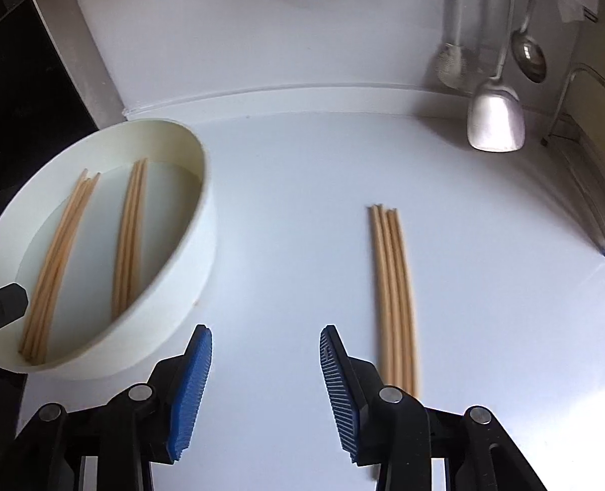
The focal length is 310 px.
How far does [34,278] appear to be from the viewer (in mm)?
247

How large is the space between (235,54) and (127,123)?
0.170 m

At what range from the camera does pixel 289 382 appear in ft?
0.692

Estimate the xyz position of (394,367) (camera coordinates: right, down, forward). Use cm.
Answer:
(6.9, 8.8, 20.9)

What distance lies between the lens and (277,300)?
0.823 ft

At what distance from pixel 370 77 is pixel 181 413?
433mm

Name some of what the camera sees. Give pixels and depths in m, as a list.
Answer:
- white counter (313, 173): 0.337 m

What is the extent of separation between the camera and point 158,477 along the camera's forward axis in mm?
163

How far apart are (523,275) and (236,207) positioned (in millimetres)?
303

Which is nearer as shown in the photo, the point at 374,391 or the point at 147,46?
the point at 374,391

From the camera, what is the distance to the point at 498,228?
282 mm

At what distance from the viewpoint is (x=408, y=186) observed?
319 mm

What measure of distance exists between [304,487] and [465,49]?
0.499 m

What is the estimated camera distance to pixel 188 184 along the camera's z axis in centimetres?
30.3

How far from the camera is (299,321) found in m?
0.239

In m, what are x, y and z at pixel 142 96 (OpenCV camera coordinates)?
(-0.237, -0.234, 0.389)

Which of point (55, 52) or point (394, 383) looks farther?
point (55, 52)

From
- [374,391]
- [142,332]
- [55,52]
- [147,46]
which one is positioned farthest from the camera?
[147,46]
